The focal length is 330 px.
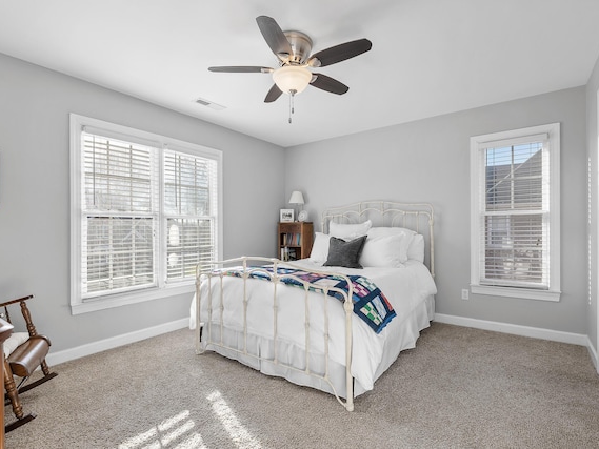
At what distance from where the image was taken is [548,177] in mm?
3478

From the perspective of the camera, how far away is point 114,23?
7.43ft

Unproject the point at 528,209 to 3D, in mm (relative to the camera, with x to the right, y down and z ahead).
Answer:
(2526, -162, 3618)

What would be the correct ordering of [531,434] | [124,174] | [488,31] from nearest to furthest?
[531,434]
[488,31]
[124,174]

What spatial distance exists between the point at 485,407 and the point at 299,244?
3298 mm

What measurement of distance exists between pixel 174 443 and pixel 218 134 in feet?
11.9

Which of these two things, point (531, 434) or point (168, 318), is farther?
point (168, 318)

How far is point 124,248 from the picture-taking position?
3.46 metres

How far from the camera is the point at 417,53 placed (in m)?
2.66

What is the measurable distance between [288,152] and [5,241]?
394 centimetres

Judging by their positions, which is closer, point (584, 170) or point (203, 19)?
point (203, 19)

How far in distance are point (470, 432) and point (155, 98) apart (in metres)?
4.00

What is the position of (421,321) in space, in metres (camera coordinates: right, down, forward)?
(1.35, 1.07, 3.63)

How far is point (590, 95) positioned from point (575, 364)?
2481 mm

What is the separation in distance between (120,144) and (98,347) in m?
2.05

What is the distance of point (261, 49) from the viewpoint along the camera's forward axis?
2613mm

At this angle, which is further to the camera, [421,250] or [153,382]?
[421,250]

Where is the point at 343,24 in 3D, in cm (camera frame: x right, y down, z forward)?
(31, -138, 227)

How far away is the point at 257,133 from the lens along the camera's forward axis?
4819 mm

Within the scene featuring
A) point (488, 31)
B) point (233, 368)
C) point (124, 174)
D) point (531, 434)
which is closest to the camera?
point (531, 434)

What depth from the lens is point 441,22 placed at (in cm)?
227

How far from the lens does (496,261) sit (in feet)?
12.5

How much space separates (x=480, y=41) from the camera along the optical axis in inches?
98.8
